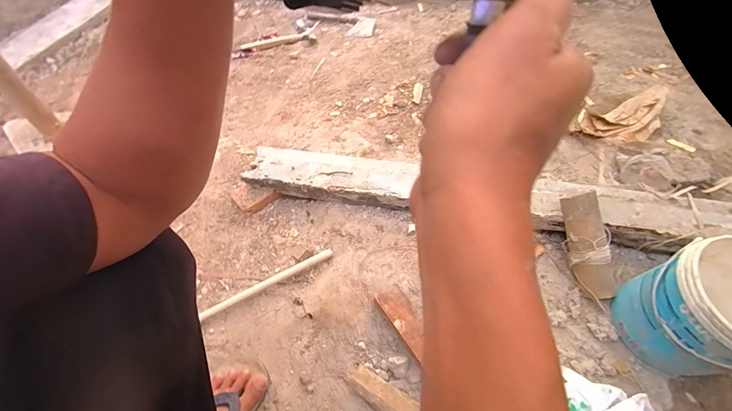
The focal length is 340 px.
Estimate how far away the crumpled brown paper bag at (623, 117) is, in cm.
88.5
